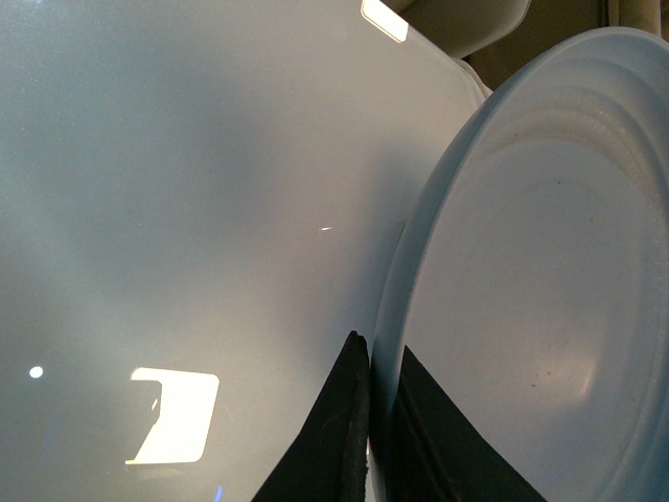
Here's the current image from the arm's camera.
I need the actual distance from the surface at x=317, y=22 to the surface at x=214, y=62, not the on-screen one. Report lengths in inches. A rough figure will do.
6 in
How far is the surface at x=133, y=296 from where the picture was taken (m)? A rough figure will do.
0.32 m
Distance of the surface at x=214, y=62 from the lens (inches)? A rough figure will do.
15 in
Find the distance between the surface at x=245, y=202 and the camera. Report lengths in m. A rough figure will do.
0.39 m
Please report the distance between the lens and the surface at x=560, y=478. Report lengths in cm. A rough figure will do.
16 cm
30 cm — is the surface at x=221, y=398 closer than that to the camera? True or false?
False
